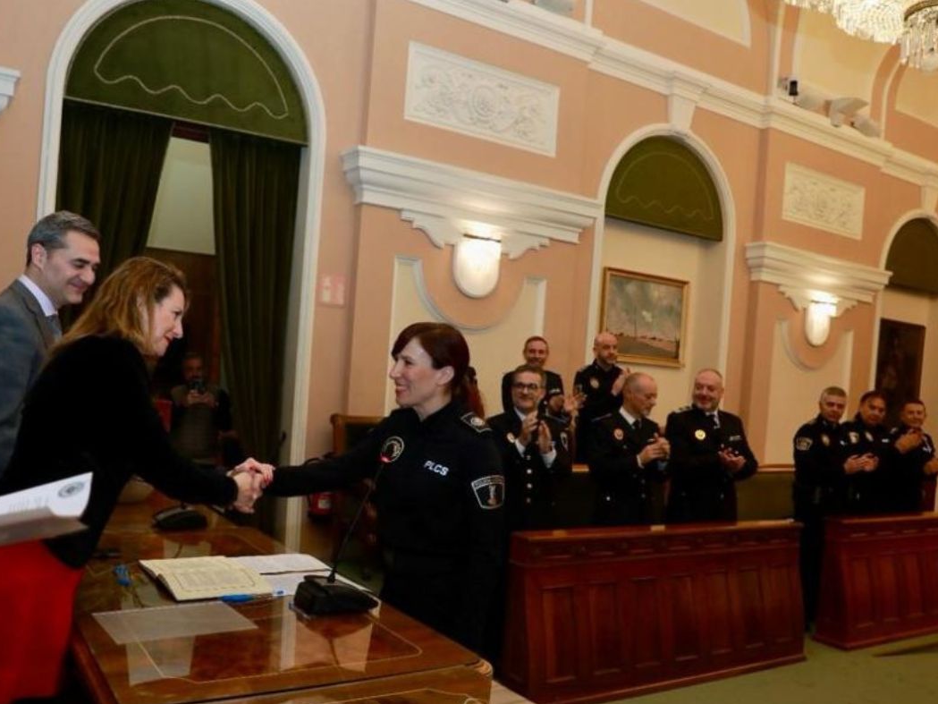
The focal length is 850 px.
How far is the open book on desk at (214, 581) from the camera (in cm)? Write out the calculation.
Edge pixels: (139, 561), (272, 592)
True size across the view ~ 35.2 cm
Size in pixels = sqrt((272 - 139)**2 + (592 - 561)**2) = 137 px
Depth = focal length * true size / size in pixels = 850 * 35.2 / 137 = 218.4 cm
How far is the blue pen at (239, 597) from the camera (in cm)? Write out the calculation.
Edge pixels: (219, 598), (258, 598)
True size across the view ~ 9.6 cm
Size in pixels = 258 - 219 = 39 px
Depth = focal length * true size / size in pixels = 850 * 9.6 / 39 = 209.2 cm
